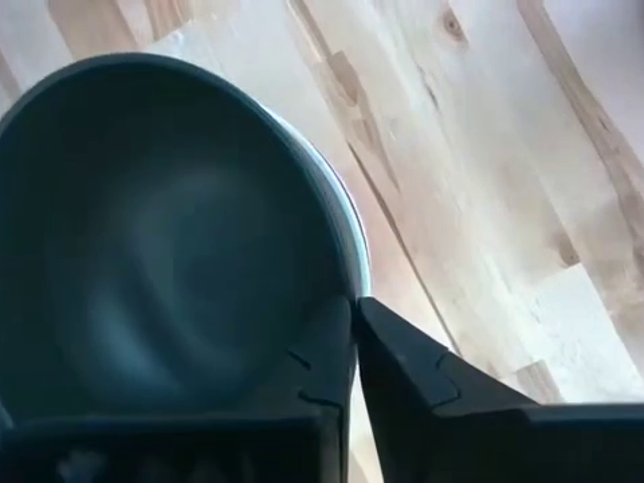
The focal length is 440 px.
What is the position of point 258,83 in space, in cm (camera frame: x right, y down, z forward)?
(-3.9, -9.7, 26.7)

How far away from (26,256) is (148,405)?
0.228ft

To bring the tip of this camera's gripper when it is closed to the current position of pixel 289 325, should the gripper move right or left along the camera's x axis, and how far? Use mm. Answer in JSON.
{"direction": "left", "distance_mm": 23}

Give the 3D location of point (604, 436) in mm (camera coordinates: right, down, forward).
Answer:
(23, 16, 35)

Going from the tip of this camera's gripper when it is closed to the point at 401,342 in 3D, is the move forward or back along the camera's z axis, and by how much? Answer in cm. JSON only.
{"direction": "back", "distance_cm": 3.0}

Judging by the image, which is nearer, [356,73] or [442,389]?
[442,389]

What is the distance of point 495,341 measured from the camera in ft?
0.86

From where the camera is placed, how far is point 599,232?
0.813 feet

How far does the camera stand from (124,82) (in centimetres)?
13.4

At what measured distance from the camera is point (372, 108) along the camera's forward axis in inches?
10.22

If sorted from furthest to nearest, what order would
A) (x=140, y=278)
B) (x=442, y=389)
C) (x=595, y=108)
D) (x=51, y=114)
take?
(x=595, y=108) > (x=140, y=278) > (x=51, y=114) > (x=442, y=389)

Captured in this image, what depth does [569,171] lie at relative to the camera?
0.25 meters

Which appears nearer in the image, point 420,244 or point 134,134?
point 134,134

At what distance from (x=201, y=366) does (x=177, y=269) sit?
0.04 m

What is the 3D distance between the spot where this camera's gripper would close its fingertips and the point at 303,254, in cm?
4.9

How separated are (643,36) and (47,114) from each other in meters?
0.29

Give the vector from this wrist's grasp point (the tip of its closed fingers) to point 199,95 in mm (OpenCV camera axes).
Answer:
(-49, -64, 28)

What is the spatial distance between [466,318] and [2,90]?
0.34 metres

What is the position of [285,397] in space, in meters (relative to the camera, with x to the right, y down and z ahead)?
(-0.005, 0.021, 0.060)

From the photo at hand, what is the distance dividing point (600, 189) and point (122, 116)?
24.7 centimetres

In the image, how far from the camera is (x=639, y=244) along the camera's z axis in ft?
0.81

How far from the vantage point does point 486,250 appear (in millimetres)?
257

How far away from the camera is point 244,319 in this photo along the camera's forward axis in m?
0.16

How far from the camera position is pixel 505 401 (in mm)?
60

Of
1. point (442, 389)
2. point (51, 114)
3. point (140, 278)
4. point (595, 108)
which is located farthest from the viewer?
point (595, 108)

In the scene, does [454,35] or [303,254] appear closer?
[303,254]

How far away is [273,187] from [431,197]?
0.445 ft
